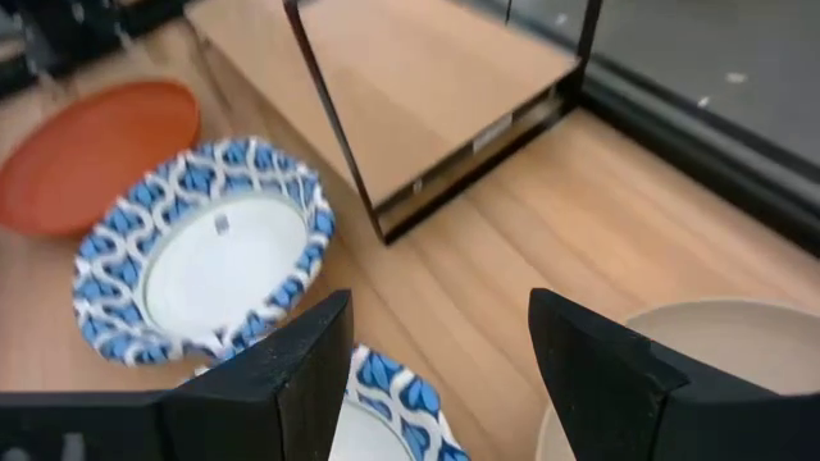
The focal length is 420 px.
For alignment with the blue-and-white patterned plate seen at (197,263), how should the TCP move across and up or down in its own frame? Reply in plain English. The sideways and vertical offset from the gripper's axis to the blue-and-white patterned plate seen at (197,263) is 17.5 cm to the left and 7.9 cm down.
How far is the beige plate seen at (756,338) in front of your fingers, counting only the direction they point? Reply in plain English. The approach-axis offset between the TCP and the beige plate seen at (756,338) is 10.2 cm.
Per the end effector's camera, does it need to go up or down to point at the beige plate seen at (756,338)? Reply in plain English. To point straight at the beige plate seen at (756,338), the robot's hand shifts in its camera picture down.
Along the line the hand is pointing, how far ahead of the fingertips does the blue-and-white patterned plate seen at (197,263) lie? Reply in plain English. Along where the gripper points, the separation between its tips and the blue-and-white patterned plate seen at (197,263) is 19.7 cm.
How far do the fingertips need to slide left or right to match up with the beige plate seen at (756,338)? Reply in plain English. The side offset from the fingertips to the beige plate seen at (756,338) works out to 18.8 cm to the right.
